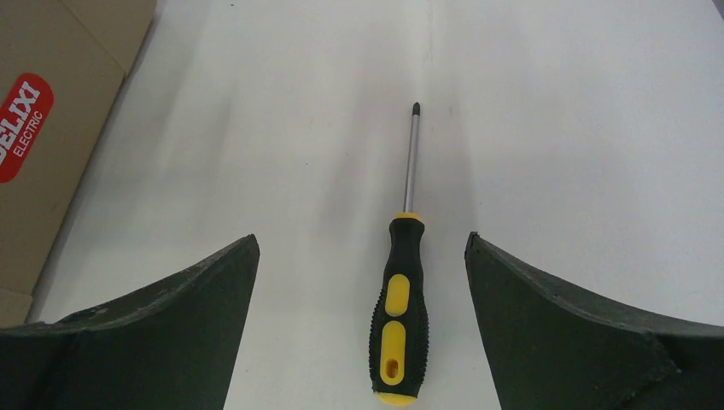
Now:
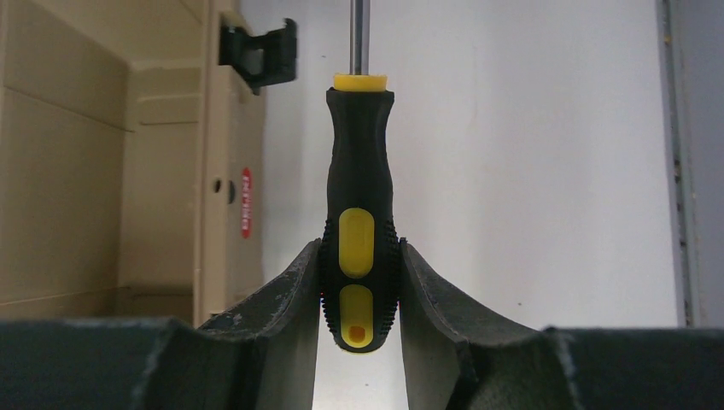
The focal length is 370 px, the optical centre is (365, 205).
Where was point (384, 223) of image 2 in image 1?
moved
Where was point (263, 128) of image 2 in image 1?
[126, 76]
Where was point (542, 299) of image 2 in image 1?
hidden
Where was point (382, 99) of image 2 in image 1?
moved
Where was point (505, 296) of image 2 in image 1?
hidden
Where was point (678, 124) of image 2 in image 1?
out of view
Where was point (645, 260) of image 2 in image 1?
out of view
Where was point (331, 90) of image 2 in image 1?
moved
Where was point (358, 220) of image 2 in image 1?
moved
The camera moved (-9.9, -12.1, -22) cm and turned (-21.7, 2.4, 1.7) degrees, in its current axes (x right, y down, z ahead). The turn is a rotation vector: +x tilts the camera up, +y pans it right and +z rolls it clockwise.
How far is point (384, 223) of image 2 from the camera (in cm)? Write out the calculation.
Match in image 1: it moved, so can't triangulate
Depth by eye: about 12.4 cm
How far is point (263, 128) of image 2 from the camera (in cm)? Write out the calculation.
Match in image 1: (126, 76)
Lens distortion: small
Corrected for the turn = (126, 76) rotated by (21.7, -2.4, -1.7) degrees = (32, -114)
Shift in y = -114 - 128 = -242 px
Pixels from centre = -114 - 205 = -319 px
Depth = (focal length * move down - pixels from centre * move ahead) / shift = (370 * (-12.1) - (-319) * (-22)) / (-242) = (-4477 - 7018) / (-242) = -11495 / (-242) = 47.5 cm
